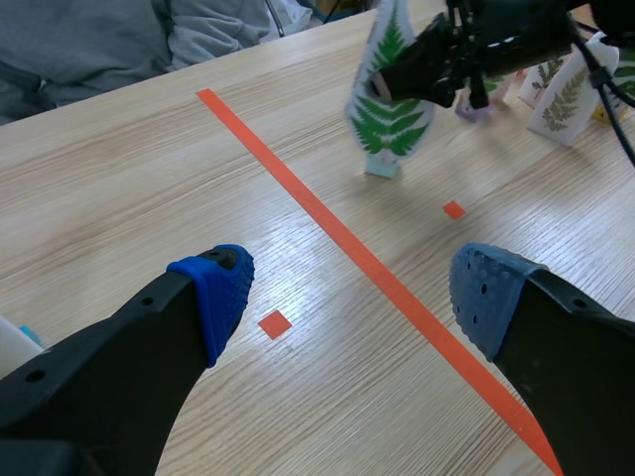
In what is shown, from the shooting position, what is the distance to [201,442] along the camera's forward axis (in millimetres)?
266

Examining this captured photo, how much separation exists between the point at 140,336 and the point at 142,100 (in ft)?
1.618

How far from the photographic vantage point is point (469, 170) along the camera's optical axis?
44.2 centimetres

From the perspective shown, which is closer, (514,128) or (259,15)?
(514,128)

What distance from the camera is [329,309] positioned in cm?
33.0

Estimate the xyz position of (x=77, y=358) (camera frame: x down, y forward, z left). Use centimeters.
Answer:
(1.9, 6.6, 4.2)

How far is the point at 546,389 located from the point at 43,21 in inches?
32.55

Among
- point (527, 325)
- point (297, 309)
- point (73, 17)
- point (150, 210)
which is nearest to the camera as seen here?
point (527, 325)

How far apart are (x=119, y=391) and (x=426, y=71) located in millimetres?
303

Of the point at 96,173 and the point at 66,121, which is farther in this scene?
the point at 66,121

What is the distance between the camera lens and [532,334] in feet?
0.308

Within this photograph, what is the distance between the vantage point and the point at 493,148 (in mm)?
466

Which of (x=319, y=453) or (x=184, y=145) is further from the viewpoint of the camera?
(x=184, y=145)

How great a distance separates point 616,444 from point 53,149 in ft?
1.711

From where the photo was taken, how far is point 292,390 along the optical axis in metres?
0.290

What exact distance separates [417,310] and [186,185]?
262 millimetres

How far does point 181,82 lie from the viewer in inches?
20.23

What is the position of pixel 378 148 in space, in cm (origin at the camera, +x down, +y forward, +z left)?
(-9.9, 39.3, -5.8)

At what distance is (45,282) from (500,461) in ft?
1.268

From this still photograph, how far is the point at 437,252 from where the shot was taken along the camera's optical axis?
372mm

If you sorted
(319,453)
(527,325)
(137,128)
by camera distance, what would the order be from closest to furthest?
(527,325) → (319,453) → (137,128)

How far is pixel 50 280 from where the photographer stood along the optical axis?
0.333 metres

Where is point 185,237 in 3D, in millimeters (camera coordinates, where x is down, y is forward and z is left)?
(-9, 366, 128)
